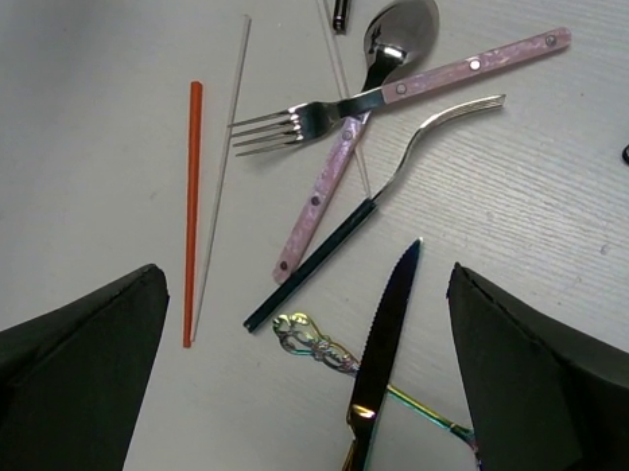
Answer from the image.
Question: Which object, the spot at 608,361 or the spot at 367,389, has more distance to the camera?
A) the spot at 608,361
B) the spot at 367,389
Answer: B

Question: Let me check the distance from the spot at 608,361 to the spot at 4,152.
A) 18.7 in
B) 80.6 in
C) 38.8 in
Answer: A

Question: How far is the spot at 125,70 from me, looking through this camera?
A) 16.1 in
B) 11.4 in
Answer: A

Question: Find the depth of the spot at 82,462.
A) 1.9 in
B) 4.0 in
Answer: B

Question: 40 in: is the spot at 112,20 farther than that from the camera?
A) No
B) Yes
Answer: A

